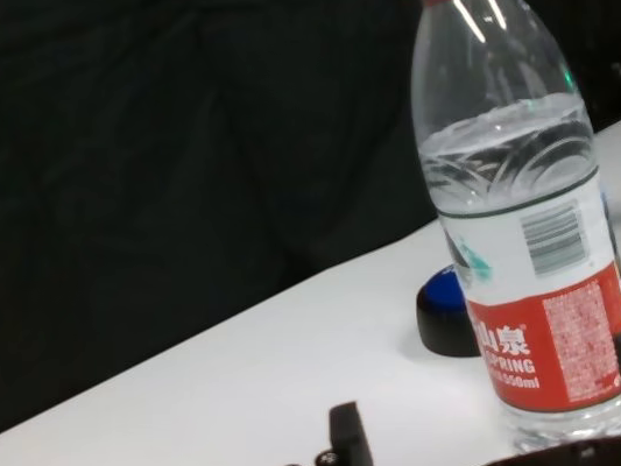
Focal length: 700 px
Please estimate how far the spot at (389,25) lies from the spot at (80,362). Give it in cm.
39.3 cm

How far is it from the spot at (296,322) over to the bottle seen at (526,237), in cm?
33.0 cm

How far is the spot at (334,302) to the spot at (16,309), in cm?
24.8 cm

Straight-line distance, the spot at (572,0) to the spot at (93,33), in cm?
49.8 cm

